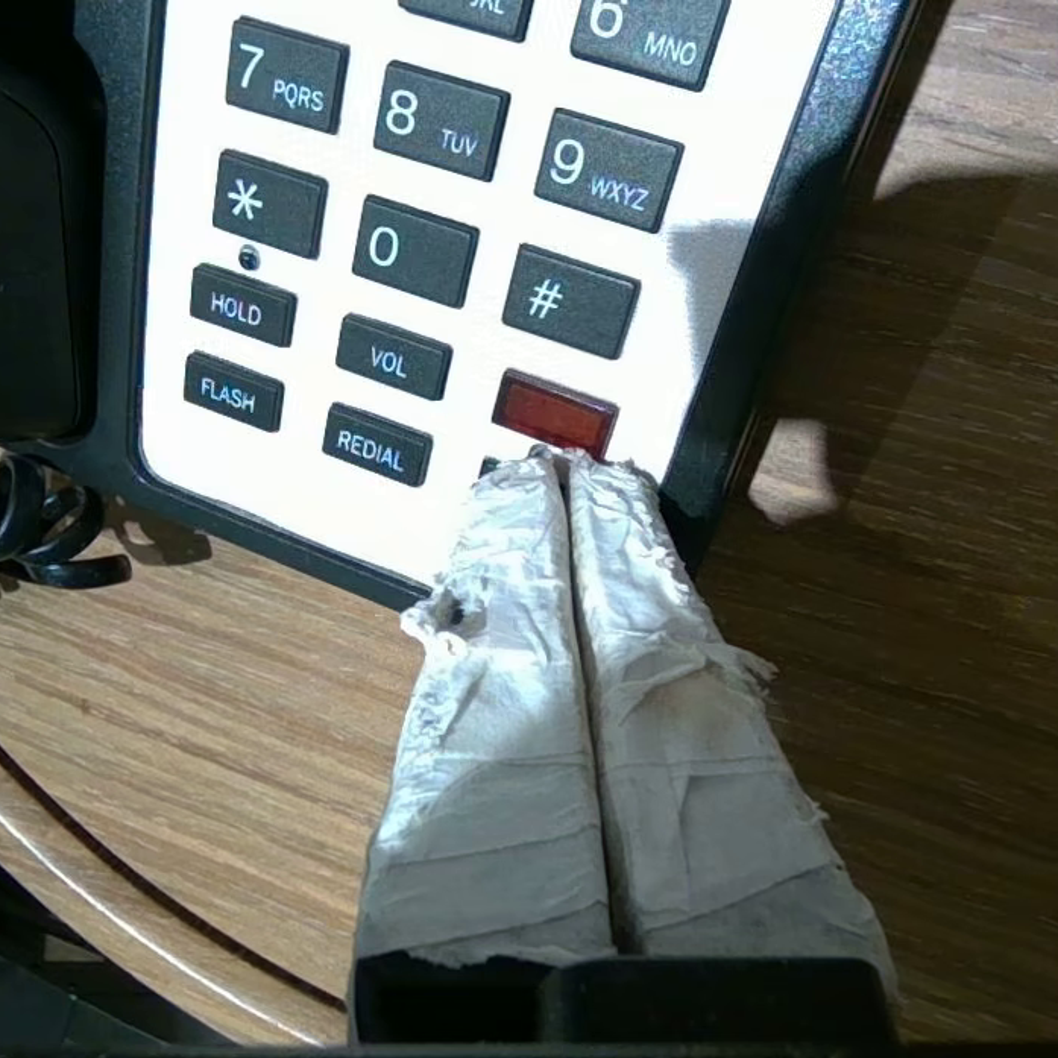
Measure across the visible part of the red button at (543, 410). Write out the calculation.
Physical span ≈ 1.5 cm
Edge pixels: (498, 394), (611, 435)
Span in pixels = √((611 − 498)² + (435 − 394)²) = 120 px
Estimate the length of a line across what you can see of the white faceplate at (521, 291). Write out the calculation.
Physical span ≈ 7.6 cm
Edge pixels: (147, 291), (727, 291)
Span in pixels = 727 − 147 = 580 px
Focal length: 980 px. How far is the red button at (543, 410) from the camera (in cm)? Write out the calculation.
Depth = focal length × physical span ÷ span in pixels = 980 × 1.5 ÷ 120 = 12.2 cm
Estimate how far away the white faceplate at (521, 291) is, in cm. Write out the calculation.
Depth = focal length × physical span ÷ span in pixels = 980 × 7.6 ÷ 580 = 12.8 cm
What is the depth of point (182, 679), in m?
0.185
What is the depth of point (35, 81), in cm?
11.9
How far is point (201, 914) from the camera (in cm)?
19.8
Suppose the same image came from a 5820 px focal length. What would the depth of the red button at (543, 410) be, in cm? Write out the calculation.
Depth = focal length × physical span ÷ span in pixels = 5820 × 1.5 ÷ 120 = 72.8 cm
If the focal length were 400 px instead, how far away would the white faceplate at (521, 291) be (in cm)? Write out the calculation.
Depth = focal length × physical span ÷ span in pixels = 400 × 7.6 ÷ 580 = 5.2 cm
